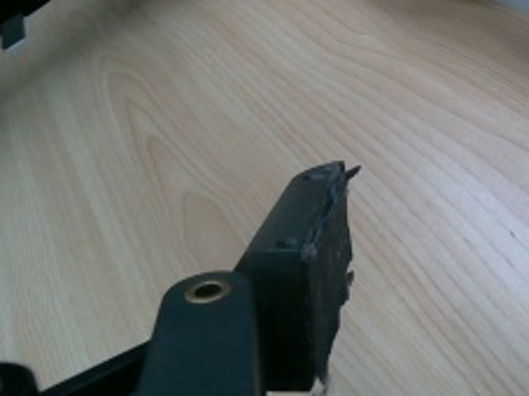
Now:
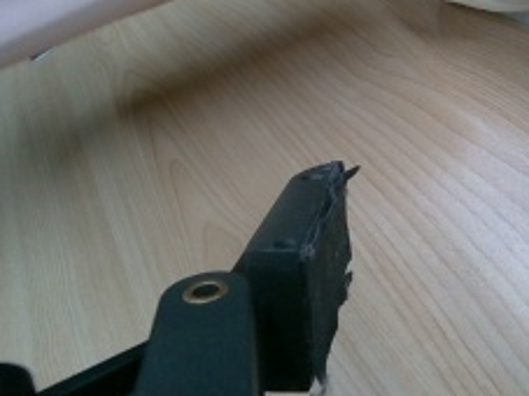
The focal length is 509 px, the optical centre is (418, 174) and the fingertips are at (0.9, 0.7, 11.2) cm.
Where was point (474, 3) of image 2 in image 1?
out of view
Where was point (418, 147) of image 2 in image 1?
[389, 114]
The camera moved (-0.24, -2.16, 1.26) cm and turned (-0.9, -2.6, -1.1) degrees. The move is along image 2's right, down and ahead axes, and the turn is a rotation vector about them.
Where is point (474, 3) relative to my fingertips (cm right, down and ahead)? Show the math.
Match in image 1: out of view, so can't triangulate
Depth by eye ≈ 23.6 cm
Right of the camera = (x − centre x) × depth / focal length = (474 − 418) × 23.6 / 509 = 2.6 cm
Down from the camera = (y − centre y) × depth / focal length = (3 − 174) × 23.6 / 509 = -7.9 cm
From the fingertips = (right, down, depth) − fingertips = (2.6, -7.9, 23.6) − (0.9, 0.7, 11.2) = (1.7, -8.6, 12.4) cm
Would closing now pinch that exact spot? no
